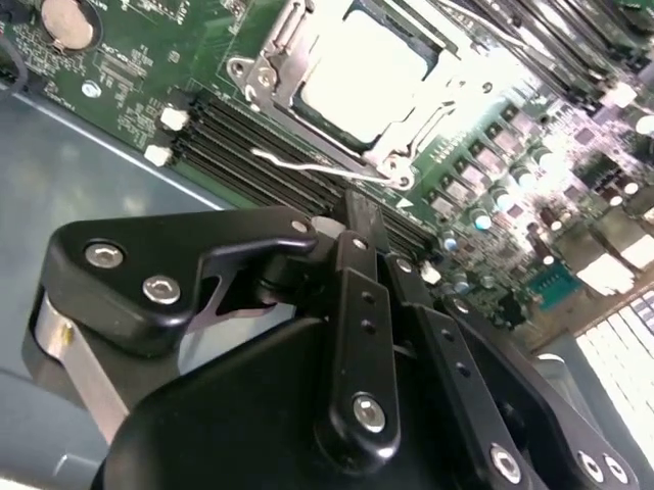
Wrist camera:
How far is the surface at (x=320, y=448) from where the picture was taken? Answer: Its depth is about 61 mm.
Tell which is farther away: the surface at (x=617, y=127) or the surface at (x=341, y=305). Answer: The surface at (x=617, y=127) is deeper.
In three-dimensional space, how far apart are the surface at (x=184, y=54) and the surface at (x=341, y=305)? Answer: About 145 mm.
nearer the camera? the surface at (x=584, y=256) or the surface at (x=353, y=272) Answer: The surface at (x=353, y=272) is closer to the camera.
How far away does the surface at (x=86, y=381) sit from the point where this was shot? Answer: About 70 mm from the camera.
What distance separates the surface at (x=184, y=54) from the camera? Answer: Depth: 174 mm.
